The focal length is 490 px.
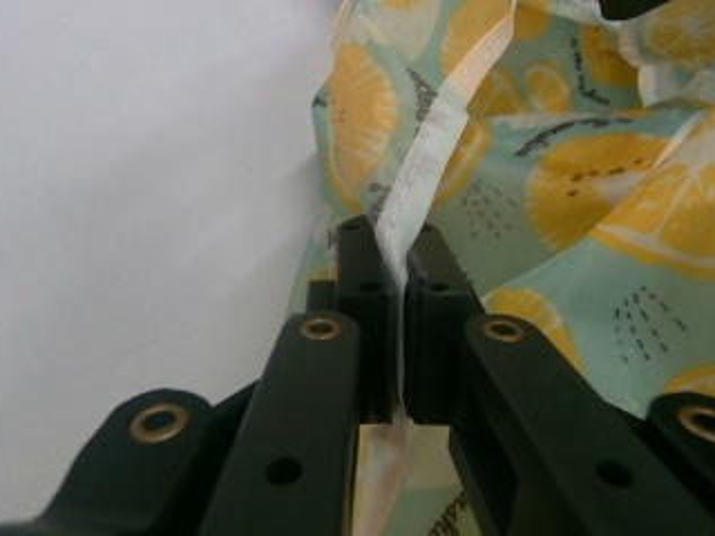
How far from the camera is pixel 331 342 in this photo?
0.074m

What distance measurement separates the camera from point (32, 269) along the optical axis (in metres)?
0.158

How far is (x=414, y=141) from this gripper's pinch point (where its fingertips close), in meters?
0.026

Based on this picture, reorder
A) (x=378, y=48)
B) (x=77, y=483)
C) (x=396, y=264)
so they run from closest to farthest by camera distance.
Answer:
1. (x=77, y=483)
2. (x=396, y=264)
3. (x=378, y=48)

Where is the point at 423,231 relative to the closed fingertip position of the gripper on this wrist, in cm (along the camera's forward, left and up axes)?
(0.1, -1.1, 0.4)

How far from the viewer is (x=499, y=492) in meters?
0.068

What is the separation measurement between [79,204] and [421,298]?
0.145m

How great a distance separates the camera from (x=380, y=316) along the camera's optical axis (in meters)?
0.086

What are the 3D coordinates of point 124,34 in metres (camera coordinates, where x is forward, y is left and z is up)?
(0.216, 0.105, 0.105)

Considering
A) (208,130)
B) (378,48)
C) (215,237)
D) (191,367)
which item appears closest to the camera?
(378,48)

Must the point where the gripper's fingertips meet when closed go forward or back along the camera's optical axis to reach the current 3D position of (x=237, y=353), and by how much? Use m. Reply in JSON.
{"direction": "forward", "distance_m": 0.052}

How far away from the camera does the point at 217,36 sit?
0.750 ft

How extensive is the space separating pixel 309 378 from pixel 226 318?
106 millimetres

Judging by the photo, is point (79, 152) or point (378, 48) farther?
point (79, 152)

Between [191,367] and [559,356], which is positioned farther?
[191,367]

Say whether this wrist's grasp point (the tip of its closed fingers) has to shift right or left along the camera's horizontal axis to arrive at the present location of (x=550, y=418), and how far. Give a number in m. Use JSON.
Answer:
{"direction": "right", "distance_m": 0.020}

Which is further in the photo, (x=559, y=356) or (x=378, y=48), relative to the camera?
(x=378, y=48)

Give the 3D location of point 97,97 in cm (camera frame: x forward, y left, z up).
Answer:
(19.6, 10.7, 7.0)

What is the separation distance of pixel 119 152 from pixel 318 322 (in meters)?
0.147

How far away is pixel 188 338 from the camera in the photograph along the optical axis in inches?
6.24

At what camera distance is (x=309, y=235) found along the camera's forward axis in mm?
188

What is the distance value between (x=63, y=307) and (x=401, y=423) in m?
0.121

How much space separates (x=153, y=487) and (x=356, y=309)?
44mm

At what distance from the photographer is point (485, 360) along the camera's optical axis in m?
0.069

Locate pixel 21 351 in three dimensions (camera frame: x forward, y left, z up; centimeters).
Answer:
(14.5, 10.3, -2.6)

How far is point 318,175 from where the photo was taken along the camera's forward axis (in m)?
0.202

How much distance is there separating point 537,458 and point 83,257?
0.524 ft
